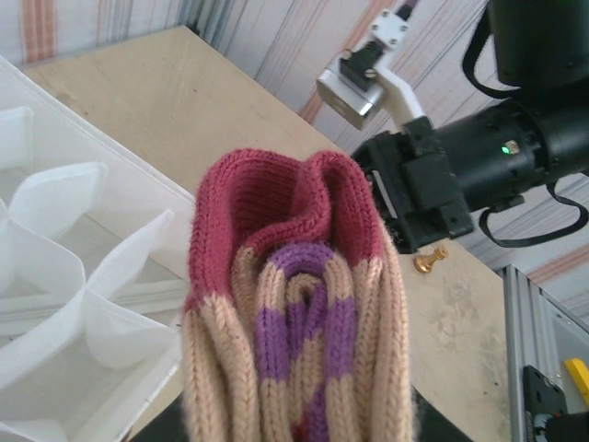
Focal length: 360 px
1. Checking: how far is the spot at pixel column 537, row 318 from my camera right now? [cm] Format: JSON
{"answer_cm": 60.6}
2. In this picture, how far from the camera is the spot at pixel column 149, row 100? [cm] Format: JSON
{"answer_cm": 45.6}
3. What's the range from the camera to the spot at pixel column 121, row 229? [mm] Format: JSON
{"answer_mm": 316}
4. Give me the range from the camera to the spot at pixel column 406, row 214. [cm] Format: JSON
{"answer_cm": 18.8}
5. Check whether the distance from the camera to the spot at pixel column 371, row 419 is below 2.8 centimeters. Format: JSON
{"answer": false}
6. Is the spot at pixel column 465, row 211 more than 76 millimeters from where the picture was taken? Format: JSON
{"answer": true}
